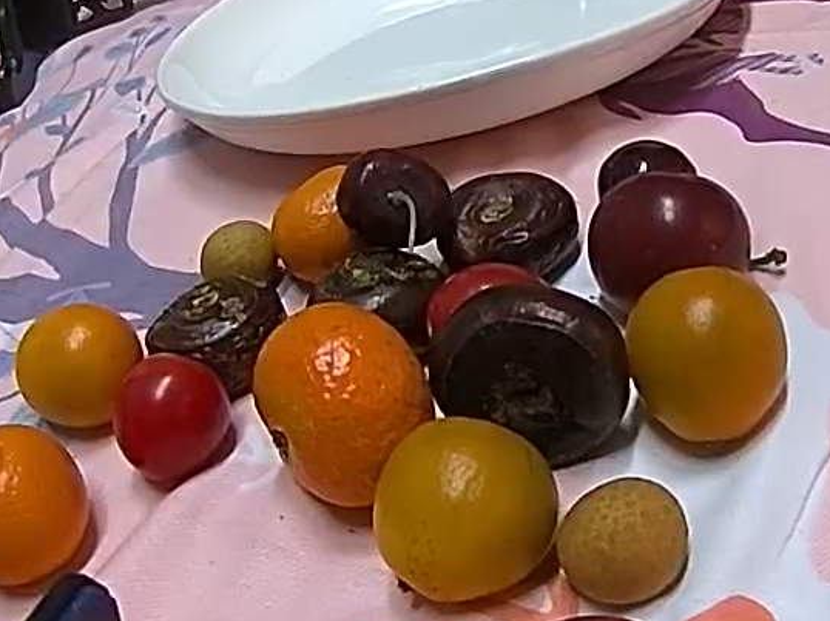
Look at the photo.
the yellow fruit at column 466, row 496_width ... 0.035 metres.
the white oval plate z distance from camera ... 0.431 metres.
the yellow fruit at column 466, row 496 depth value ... 0.176 metres.
